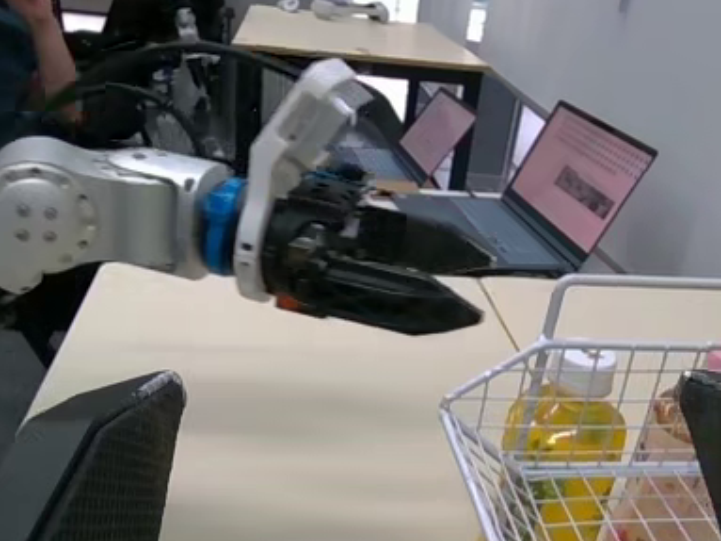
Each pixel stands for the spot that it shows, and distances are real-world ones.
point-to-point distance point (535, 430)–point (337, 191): 15 cm
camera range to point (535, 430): 34 cm
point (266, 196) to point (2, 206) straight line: 12 cm
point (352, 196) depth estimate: 35 cm
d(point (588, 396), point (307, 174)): 16 cm
